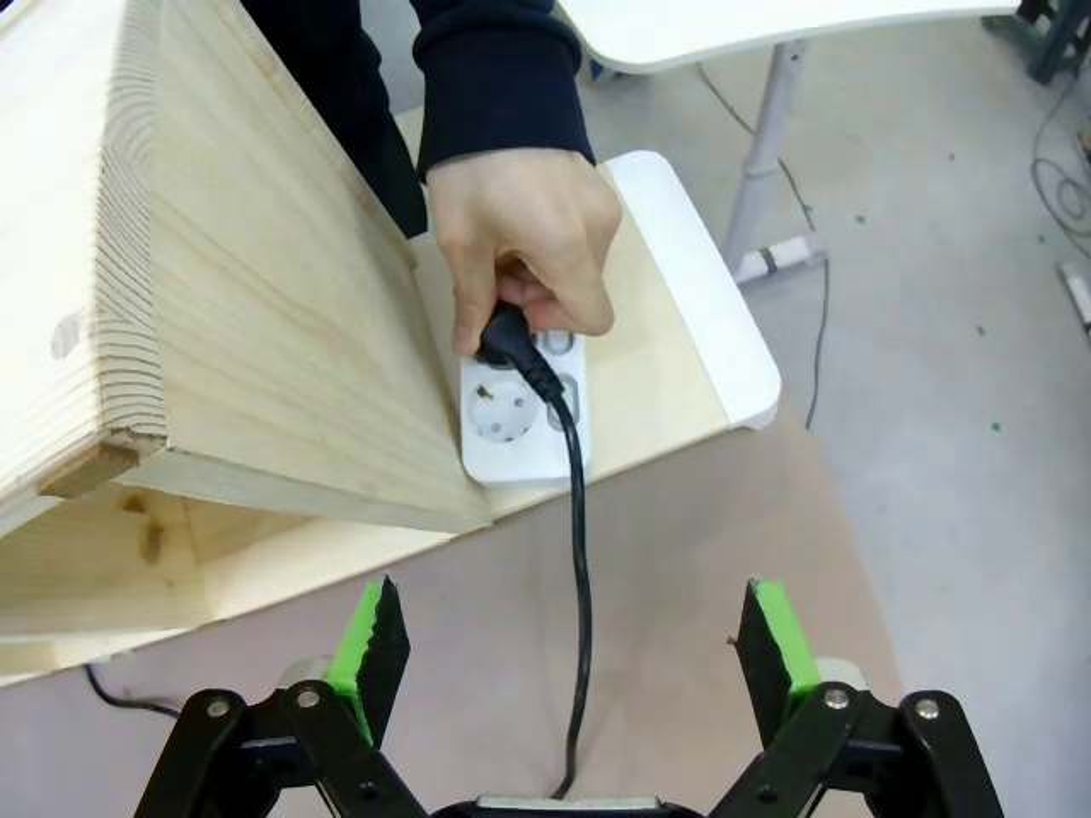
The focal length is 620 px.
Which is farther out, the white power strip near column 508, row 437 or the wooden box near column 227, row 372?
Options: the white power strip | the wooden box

the white power strip

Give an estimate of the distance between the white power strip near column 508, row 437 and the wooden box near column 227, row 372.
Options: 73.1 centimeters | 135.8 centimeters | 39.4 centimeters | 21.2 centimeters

21.2 centimeters

